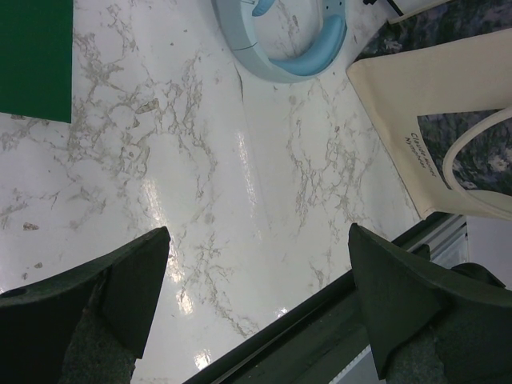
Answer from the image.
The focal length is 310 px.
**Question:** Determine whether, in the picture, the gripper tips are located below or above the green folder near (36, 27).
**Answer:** The gripper tips appear below the green folder near (36, 27) in the picture.

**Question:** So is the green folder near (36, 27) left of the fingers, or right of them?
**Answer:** For alignment with the green folder near (36, 27), the direction of travel is left.

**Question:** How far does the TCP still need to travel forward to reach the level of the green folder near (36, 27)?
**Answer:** The remaining forward travel before the fingers are even with the green folder near (36, 27) is 7.0 in.

